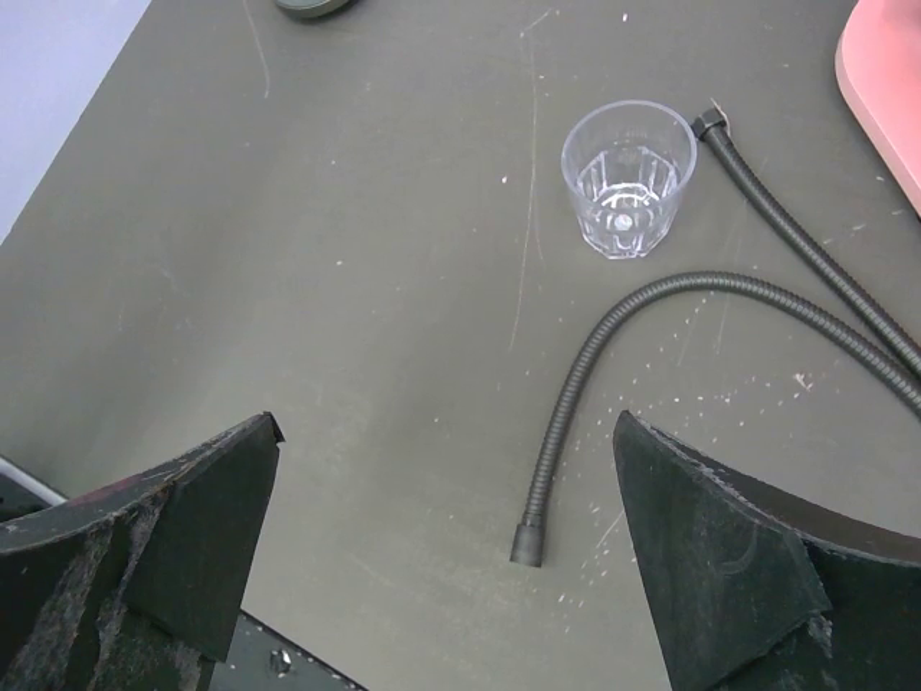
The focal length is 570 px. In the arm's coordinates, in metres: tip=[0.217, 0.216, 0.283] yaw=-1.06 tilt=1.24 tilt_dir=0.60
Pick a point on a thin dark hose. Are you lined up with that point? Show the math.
Thin dark hose: at (528, 536)
Where the gripper would land if lowered vertically: (546, 506)
Gap right in the picture ≈ -0.012 m
Gap up in the picture ≈ -0.020 m
Picture right, in the arm's axes = (cos(yaw), sin(yaw)) = (cos(-1.06), sin(-1.06)) = (0.489, -0.872)
Picture up, in the arm's axes = (-sin(yaw), cos(yaw)) = (0.872, 0.489)
Move = gap right × picture right + gap up × picture up = -0.012 × (0.489, -0.872) + (-0.020) × (0.872, 0.489) = (-0.023, 0.001) m
Target = tip + move = (0.217, 0.216) + (-0.023, 0.001) = (0.194, 0.217) m
Length of the move = √((-0.023)² + 0.001²) = 0.023 m
Lined up (within 0.02 m)? 0.023 ≥ 0.02, so no
